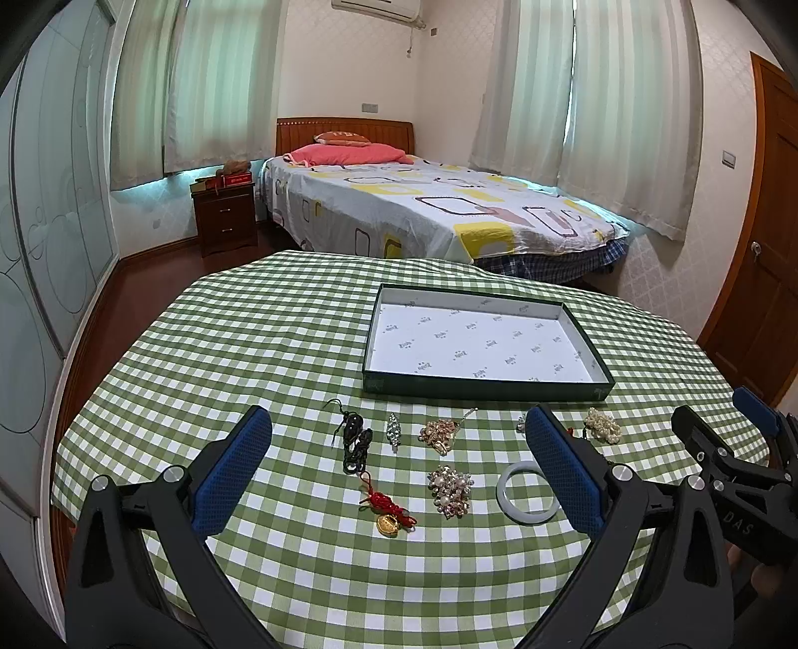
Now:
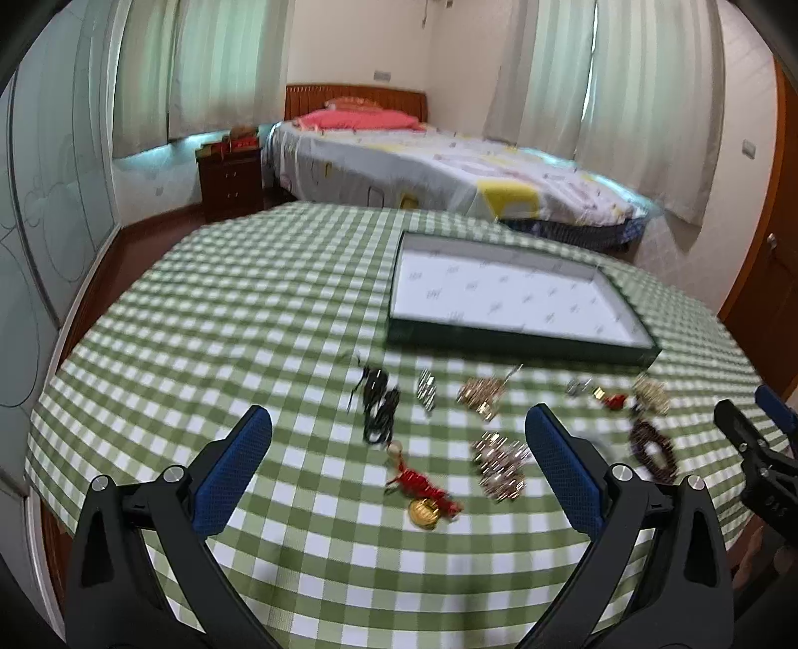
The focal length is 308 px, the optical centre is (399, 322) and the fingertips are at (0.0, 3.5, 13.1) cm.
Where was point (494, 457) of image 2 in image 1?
[445, 483]
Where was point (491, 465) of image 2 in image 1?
[442, 489]
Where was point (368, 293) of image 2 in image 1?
[349, 345]
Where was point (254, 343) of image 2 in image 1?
[255, 392]
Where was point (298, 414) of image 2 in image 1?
[293, 451]
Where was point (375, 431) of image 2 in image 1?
[352, 463]
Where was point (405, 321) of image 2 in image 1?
[378, 373]
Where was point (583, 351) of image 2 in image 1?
[538, 390]
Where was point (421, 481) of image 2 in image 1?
[385, 501]
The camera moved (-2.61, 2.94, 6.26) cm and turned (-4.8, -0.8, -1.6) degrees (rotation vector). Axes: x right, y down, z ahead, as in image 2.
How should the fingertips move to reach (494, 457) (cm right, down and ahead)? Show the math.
Match in image 1: (445, 483)
Lens distortion: too large to triangulate
Depth ≈ 19.6 cm
Right of the camera ≈ 6.7 cm
Down from the camera ≈ 9.6 cm
From the fingertips = (right, down, depth) - fingertips = (6.7, 9.6, 19.6) - (0.0, 3.5, 13.1) = (6.7, 6.1, 6.5) cm
Is that point where the fingertips would close? no
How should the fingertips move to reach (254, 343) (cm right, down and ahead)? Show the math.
Match in image 1: (255, 392)
Lens distortion: too large to triangulate
Depth ≈ 27.3 cm
Right of the camera ≈ -14.0 cm
Down from the camera ≈ 2.1 cm
From the fingertips = (right, down, depth) - fingertips = (-14.0, 2.1, 27.3) - (0.0, 3.5, 13.1) = (-14.0, -1.4, 14.2) cm
Is that point where the fingertips would close? no
